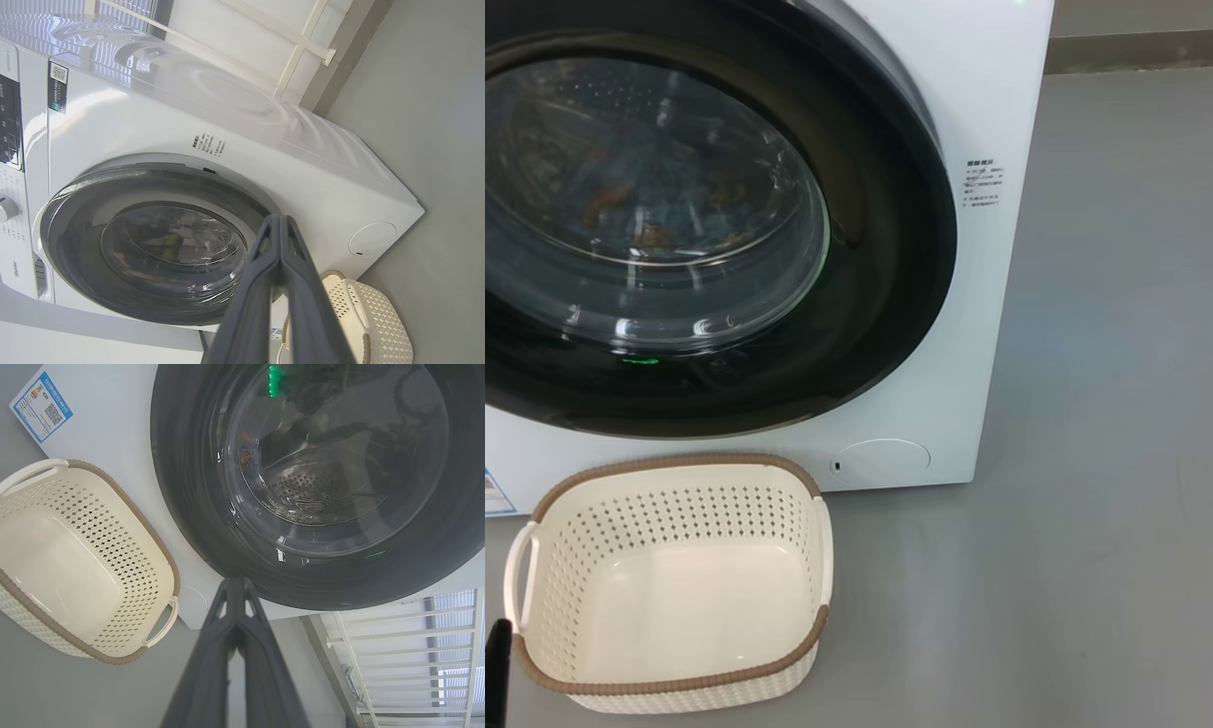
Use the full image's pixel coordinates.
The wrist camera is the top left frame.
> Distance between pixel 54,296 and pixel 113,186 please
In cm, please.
Close to 41.6 centimetres.
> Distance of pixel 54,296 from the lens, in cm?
The camera is 60.0 centimetres from pixel 54,296.
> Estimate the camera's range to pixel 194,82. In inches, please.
It's about 18.9 inches away.
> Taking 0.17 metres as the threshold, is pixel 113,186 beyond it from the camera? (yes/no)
yes
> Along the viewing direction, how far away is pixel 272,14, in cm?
The depth is 94.8 centimetres.
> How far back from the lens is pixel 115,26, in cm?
I'd say 58.3 centimetres.
